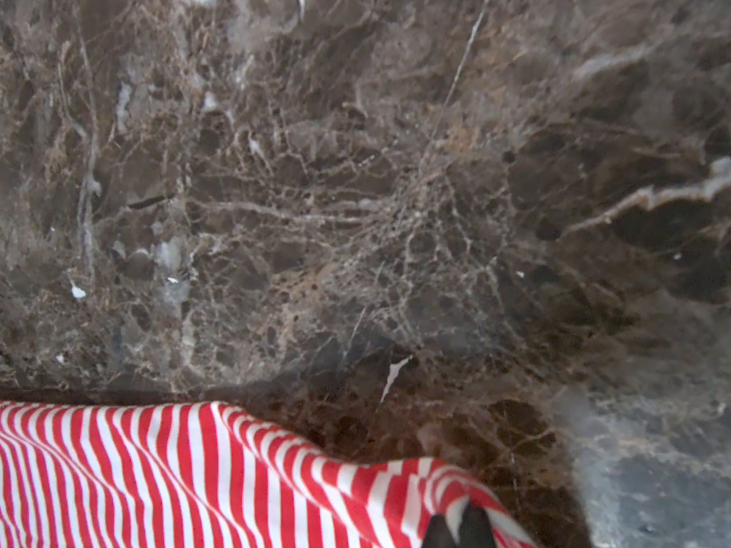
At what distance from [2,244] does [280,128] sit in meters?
0.144

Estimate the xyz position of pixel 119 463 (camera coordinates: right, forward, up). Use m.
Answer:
(-0.093, 0.193, -0.070)

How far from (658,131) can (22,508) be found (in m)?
0.294

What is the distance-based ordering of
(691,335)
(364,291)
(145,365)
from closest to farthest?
(691,335)
(364,291)
(145,365)

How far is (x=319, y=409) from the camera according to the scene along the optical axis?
150 mm

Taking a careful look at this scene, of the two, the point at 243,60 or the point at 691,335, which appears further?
the point at 243,60

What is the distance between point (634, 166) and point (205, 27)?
13.5 centimetres

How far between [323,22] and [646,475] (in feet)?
0.488

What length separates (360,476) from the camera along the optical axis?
13.5 centimetres

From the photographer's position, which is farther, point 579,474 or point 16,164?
point 16,164

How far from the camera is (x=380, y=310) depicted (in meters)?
0.135

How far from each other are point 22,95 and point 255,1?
0.110 meters

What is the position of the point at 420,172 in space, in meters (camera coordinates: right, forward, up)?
(0.016, 0.123, 0.027)

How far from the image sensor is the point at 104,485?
0.201m

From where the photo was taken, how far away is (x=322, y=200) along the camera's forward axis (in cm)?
14.0

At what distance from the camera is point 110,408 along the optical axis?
0.194 m

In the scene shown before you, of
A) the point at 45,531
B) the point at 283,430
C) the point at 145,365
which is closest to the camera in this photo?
the point at 283,430

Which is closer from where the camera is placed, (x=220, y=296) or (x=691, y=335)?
(x=691, y=335)

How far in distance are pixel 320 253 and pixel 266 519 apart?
0.092 m

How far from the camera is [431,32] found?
11.7 centimetres

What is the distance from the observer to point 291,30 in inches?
5.42

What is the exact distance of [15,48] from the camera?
19.6 cm

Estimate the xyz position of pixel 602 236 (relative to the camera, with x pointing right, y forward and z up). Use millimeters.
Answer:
(60, 101, 9)
